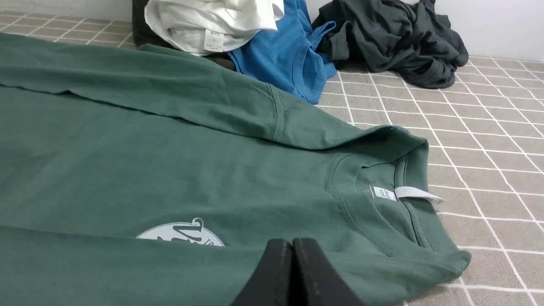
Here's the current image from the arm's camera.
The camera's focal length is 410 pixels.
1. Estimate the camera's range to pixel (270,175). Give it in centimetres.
39.2 cm
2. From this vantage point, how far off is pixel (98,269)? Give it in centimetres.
28.6 cm
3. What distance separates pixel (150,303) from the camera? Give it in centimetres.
26.7 cm
